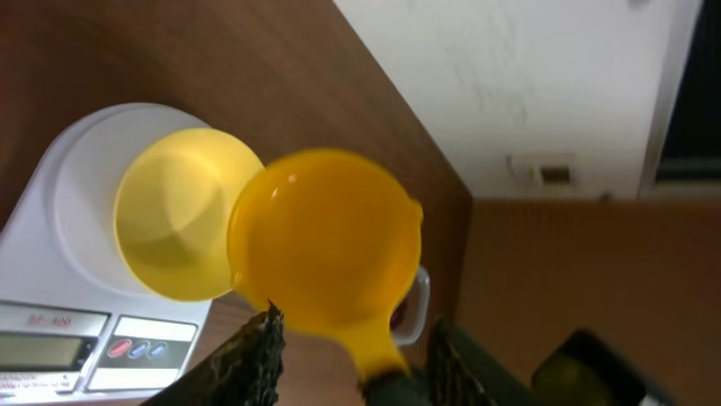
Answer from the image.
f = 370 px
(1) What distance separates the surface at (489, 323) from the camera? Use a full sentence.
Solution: The distance between the lens and the surface at (489, 323) is 33.9 inches.
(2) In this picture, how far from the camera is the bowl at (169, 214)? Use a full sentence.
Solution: In camera coordinates, the bowl at (169, 214) has a depth of 10.8 inches.
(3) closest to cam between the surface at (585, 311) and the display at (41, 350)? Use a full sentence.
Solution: Comparing the surface at (585, 311) with the display at (41, 350), the nearer to the camera is the display at (41, 350).
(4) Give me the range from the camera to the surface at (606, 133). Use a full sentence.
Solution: The distance between the lens and the surface at (606, 133) is 24.3 inches.
